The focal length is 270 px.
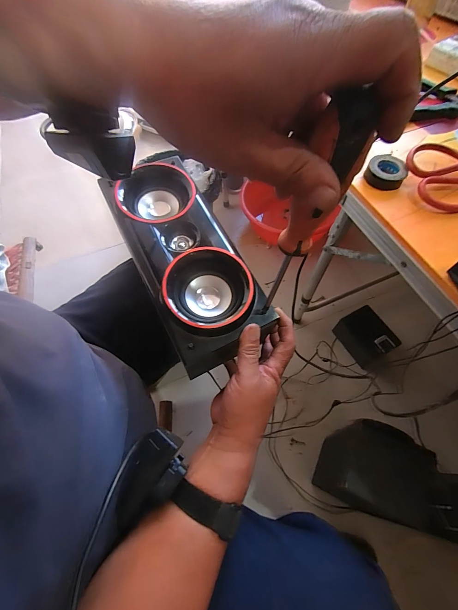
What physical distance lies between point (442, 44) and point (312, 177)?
65.4cm

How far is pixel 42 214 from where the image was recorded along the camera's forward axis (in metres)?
1.266

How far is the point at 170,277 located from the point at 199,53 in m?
0.206

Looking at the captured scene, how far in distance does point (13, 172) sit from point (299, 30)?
174.6 centimetres

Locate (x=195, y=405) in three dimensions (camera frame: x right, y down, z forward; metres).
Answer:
(-0.094, 0.282, 0.761)

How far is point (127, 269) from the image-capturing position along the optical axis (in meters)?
0.446

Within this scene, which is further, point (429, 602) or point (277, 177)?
point (429, 602)

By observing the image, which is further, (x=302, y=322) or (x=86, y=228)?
(x=86, y=228)

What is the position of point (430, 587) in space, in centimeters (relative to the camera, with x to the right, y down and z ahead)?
(41.8, 58.8, 56.5)

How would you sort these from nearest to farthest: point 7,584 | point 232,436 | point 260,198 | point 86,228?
1. point 7,584
2. point 232,436
3. point 260,198
4. point 86,228

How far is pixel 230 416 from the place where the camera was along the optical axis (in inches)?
10.63

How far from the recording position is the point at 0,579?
0.426 ft

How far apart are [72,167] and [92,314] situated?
1.278 meters

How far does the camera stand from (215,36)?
11.7cm

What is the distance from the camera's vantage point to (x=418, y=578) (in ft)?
1.887

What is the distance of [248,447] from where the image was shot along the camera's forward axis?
0.266 metres

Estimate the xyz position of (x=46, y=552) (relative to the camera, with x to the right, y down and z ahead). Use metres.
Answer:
(-0.103, 0.140, 0.154)

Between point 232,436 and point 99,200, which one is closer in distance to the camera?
point 232,436

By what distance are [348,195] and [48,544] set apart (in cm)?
47.4

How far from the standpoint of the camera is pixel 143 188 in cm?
37.3

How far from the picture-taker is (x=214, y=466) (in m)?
0.260

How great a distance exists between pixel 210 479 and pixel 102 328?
0.256 meters

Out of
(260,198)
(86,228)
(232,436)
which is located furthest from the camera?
(86,228)
